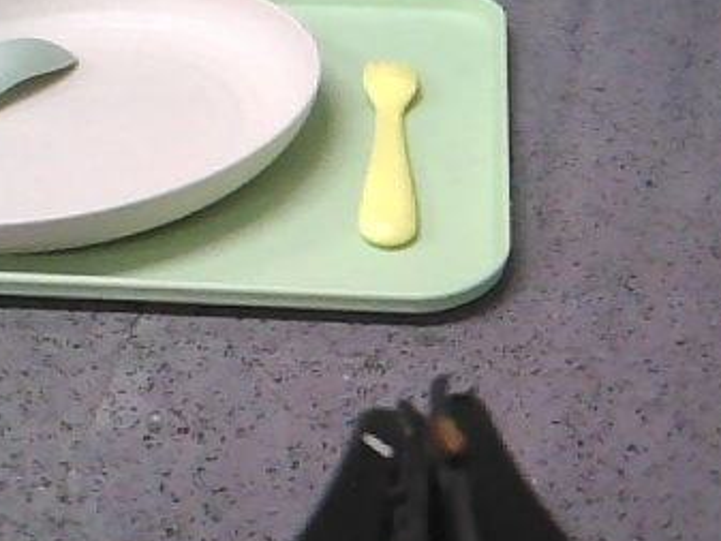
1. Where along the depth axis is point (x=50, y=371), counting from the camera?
13.9 inches
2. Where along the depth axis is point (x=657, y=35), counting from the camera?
21.4 inches
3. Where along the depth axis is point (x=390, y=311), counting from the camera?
14.3 inches
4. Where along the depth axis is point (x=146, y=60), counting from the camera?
20.4 inches
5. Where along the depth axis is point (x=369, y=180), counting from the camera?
16.7 inches
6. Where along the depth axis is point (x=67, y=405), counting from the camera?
13.4 inches
